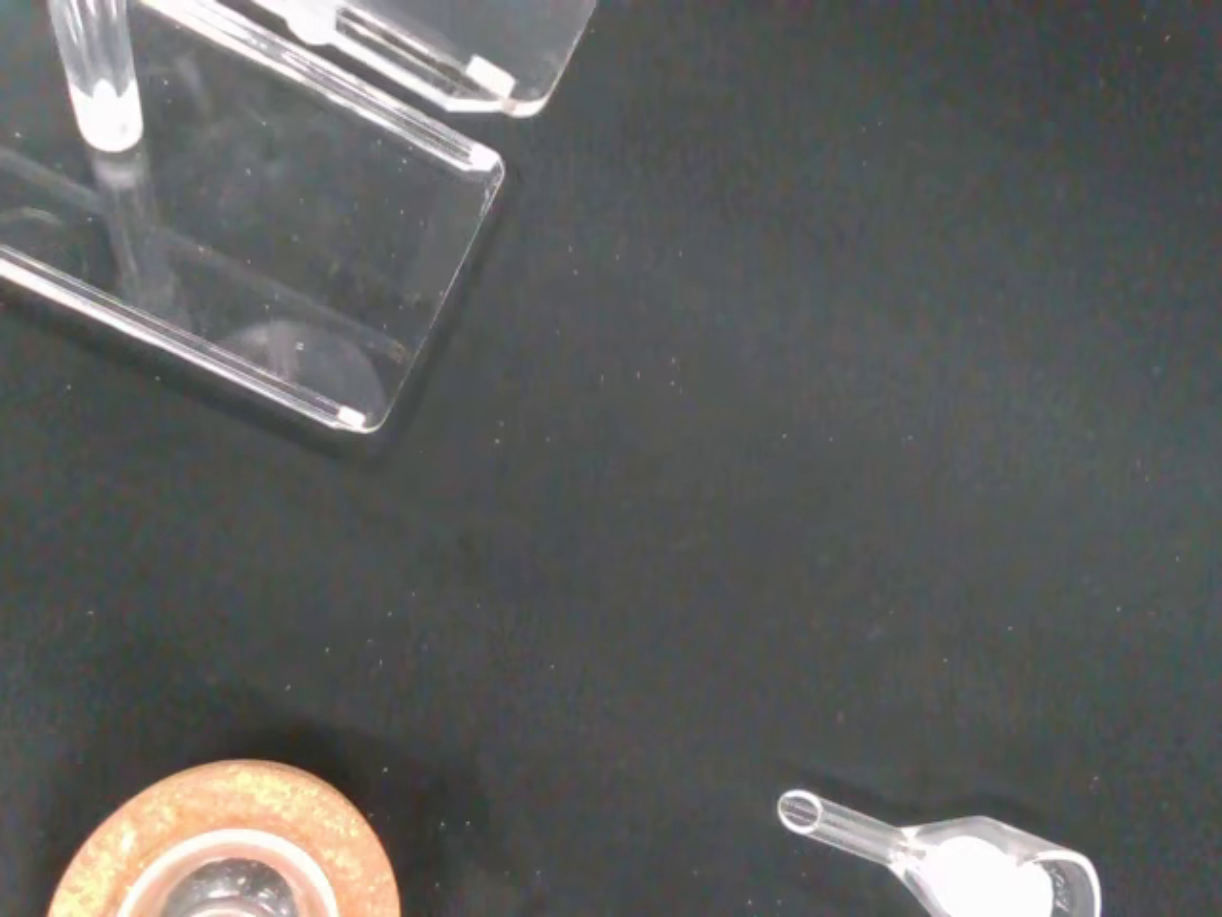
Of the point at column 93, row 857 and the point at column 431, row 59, the point at column 93, row 857 is lower.
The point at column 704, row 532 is 0.0in above the table.
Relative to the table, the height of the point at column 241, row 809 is 1.0in.
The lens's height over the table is 12.8in.
